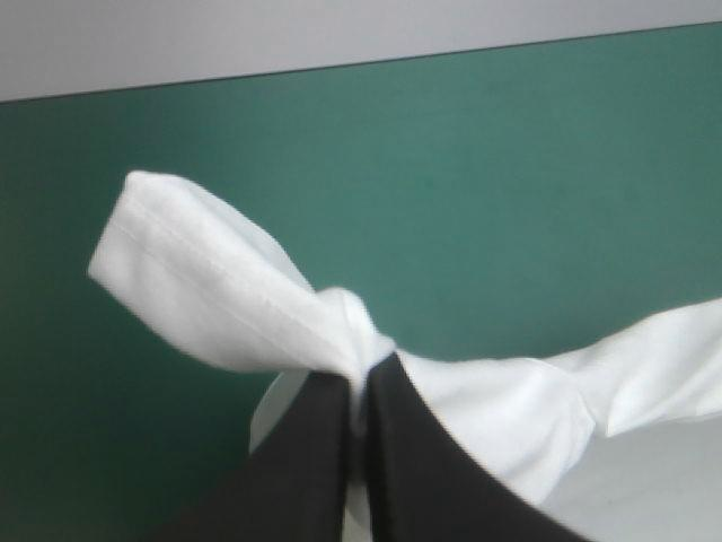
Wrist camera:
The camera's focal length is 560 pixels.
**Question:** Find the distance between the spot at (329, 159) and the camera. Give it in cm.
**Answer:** 39.4

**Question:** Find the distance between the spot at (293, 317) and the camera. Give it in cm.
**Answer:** 11.2

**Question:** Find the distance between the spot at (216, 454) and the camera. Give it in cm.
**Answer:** 31.8

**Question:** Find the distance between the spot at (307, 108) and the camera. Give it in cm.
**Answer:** 40.7

